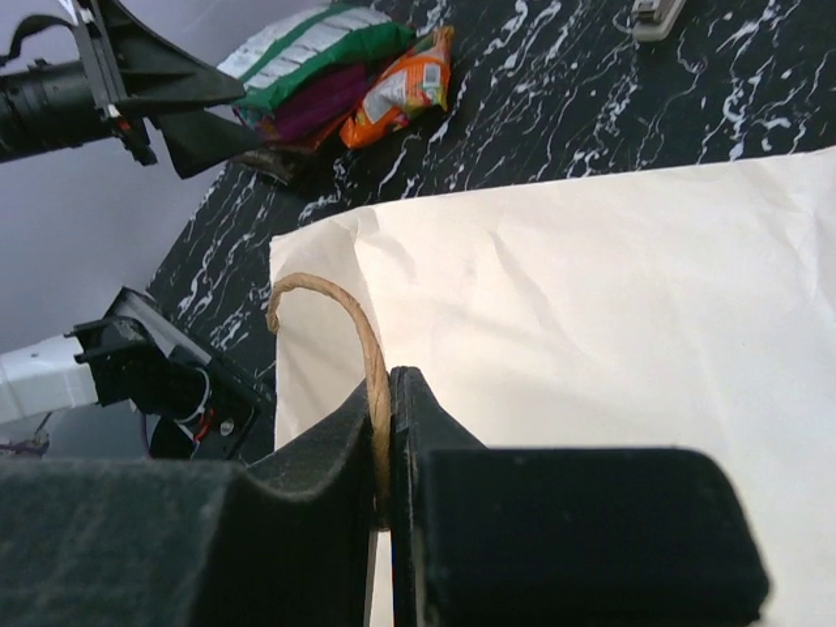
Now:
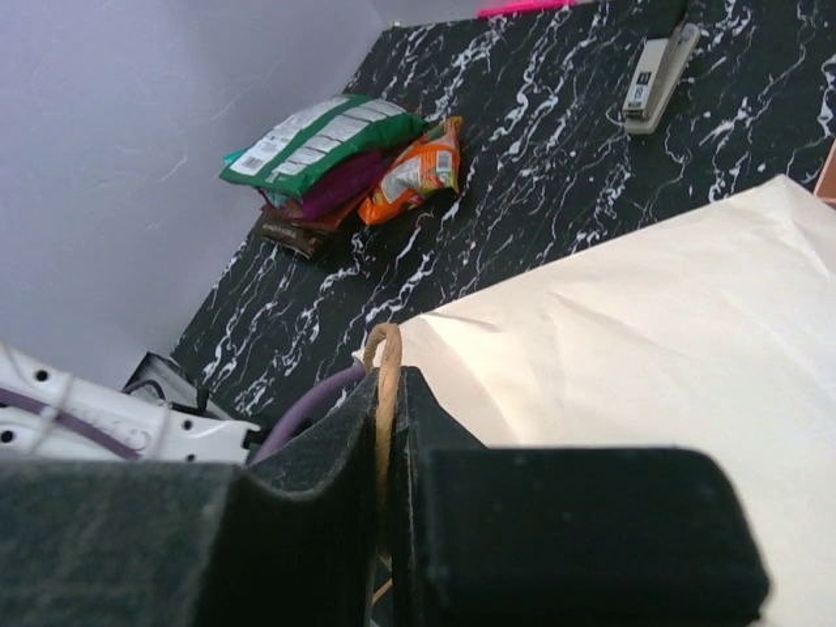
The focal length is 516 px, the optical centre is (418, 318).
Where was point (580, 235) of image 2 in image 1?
[578, 155]
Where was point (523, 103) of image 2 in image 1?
[522, 12]
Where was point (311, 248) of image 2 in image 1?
[289, 174]
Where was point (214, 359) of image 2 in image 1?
[190, 294]
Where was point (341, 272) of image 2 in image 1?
[321, 200]
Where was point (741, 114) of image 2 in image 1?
[767, 14]
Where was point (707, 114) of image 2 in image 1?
[728, 15]
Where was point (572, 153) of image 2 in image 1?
[574, 65]
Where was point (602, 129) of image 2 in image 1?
[608, 38]
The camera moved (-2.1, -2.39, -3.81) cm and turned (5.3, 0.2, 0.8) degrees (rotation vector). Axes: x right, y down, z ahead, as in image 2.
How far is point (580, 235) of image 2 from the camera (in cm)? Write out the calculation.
In image 1: (578, 155)
Lens distortion: small
Without the rotation = (578, 155) rotated by (-5.3, -0.2, -0.8) degrees = (570, 204)
Shift in y = 204 - 235 = -31 px
Pixels from centre = 204 - 318 = -114 px
Depth = (focal length × move down - pixels from centre × move ahead) / shift = (516 × (-2.39) - (-114) × (-3.81)) / (-31) = (-1233.24 - 434.34) / (-31) = -1667.58 / (-31) = 53.8 cm
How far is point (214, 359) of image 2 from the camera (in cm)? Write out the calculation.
In image 1: (190, 294)
Lens distortion: small
Without the rotation = (190, 294) rotated by (-5.3, -0.2, -0.8) degrees = (188, 345)
Shift in x = 188 - 214 = -26 px
Pixels from centre = 188 - 418 = -230 px
Depth = (focal length × move right - pixels from centre × move ahead) / shift = (516 × (-2.1) - (-230) × (-3.81)) / (-26) = (-1083.6 - 876.3) / (-26) = -1959.9 / (-26) = 75.4 cm
